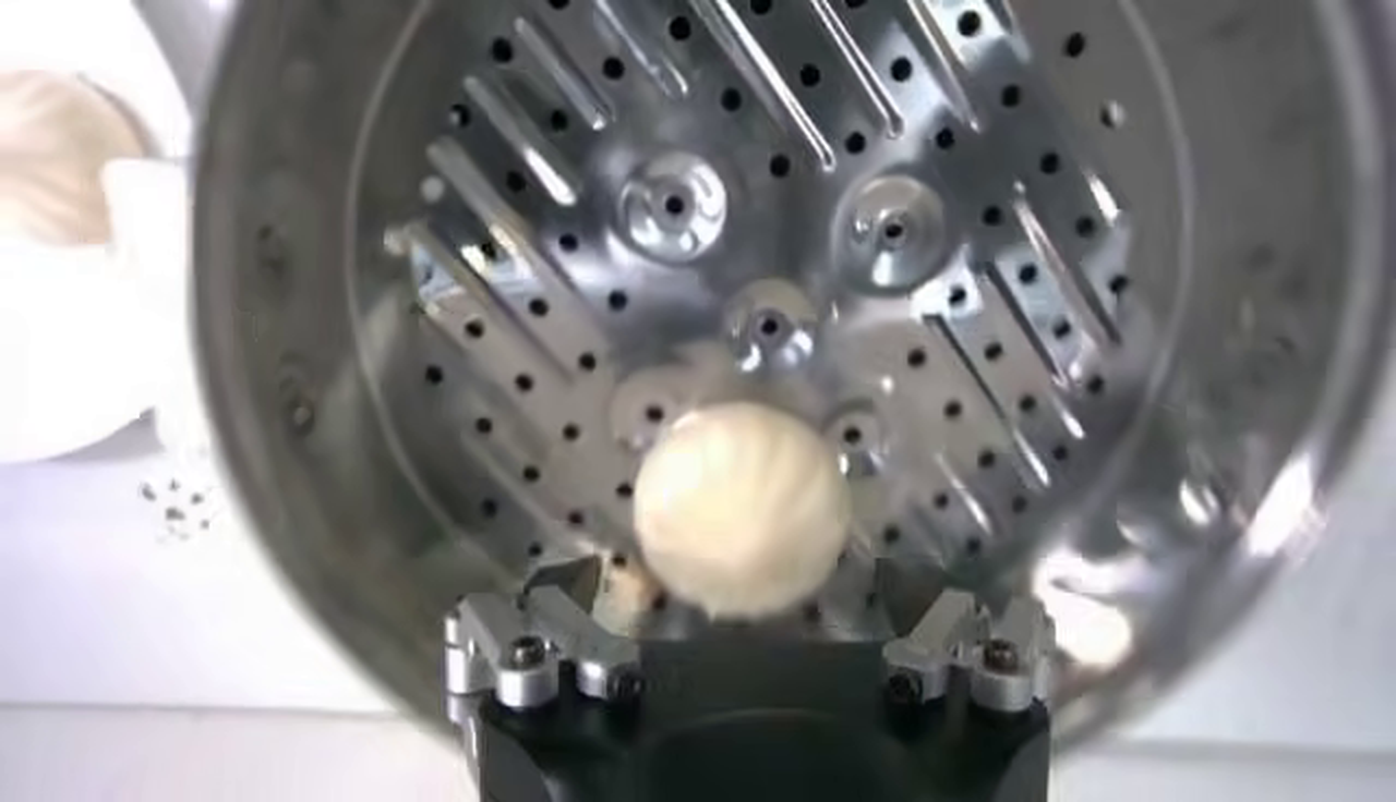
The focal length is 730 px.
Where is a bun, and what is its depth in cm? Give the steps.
Pixel: (738, 506)
Edge pixels: (633, 509), (849, 509)
Span in pixels = 849 - 633 = 216 px
Real span: about 7.2 cm
Distance from the camera = focal length * real span / span in pixels = 730 * 7.2 / 216 = 24.3 cm
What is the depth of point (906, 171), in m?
0.22
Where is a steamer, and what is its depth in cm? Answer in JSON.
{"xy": [1222, 439], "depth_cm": 22.0}
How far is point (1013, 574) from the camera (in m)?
0.27
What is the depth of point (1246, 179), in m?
0.20
